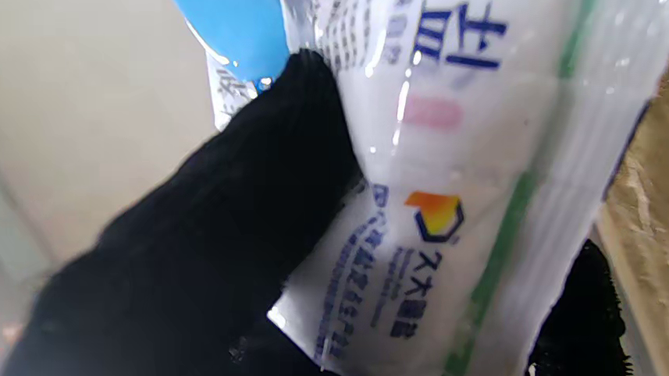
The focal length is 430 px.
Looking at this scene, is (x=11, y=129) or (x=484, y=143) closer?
(x=484, y=143)

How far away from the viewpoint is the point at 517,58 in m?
0.063

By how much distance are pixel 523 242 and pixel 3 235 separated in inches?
25.09

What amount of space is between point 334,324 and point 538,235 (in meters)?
0.040

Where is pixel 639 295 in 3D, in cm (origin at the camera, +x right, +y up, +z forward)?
(31.6, -11.2, 43.3)

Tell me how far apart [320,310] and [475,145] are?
1.65 inches

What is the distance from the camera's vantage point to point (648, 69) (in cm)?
6.2

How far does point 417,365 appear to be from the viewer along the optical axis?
78mm

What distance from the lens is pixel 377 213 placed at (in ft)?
0.244

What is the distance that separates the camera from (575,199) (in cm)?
6.9

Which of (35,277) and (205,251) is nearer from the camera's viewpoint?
(205,251)

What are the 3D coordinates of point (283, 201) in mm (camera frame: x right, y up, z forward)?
(-9, -3, 76)

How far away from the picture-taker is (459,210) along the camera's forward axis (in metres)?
0.070

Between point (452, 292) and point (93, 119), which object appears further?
point (93, 119)

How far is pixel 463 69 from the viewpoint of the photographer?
65mm

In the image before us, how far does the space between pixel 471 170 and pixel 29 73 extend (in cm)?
60.9

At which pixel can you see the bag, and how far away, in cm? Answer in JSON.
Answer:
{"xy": [454, 171], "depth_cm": 6.9}

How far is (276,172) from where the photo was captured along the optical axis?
76 millimetres
